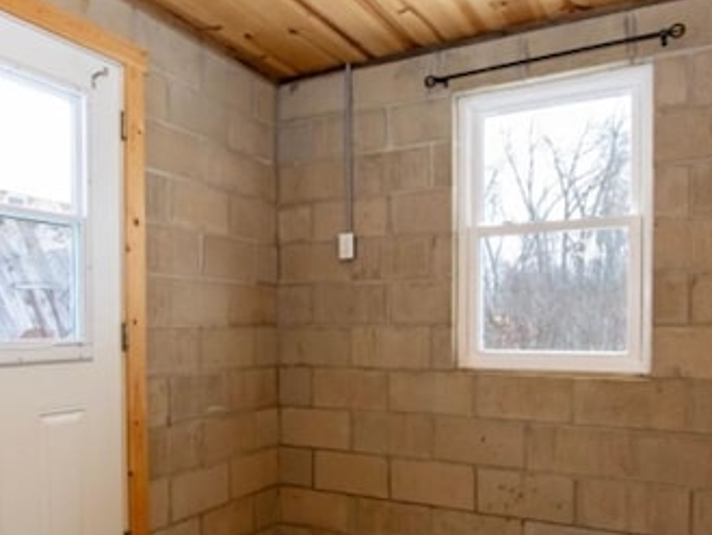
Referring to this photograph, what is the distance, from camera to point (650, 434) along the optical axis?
2.80 meters

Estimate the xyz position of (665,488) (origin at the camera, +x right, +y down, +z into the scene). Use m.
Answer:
(1.21, 0.88, 2.76)

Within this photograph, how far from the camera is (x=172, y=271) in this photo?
294 cm

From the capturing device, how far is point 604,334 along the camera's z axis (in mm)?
2940

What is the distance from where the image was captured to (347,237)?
11.2 feet

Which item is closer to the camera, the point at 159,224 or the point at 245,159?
the point at 159,224

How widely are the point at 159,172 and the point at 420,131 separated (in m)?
1.22

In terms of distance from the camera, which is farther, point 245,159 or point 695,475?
point 245,159

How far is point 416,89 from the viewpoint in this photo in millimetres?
3353

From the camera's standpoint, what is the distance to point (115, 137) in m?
2.68

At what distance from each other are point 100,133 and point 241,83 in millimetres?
997

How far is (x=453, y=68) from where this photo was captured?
10.8ft

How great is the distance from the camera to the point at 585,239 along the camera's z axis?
9.88ft

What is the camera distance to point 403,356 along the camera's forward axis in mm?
3291

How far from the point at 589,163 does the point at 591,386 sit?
932 millimetres

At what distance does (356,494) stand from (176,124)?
1927 mm

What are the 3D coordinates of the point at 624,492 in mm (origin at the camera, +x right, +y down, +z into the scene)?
(1081, 917, 2823)

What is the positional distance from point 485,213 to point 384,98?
0.75m

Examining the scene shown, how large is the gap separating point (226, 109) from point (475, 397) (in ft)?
5.79

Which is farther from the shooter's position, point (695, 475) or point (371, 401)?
point (371, 401)

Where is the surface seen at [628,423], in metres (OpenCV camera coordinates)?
(1.09, 0.63, 2.83)
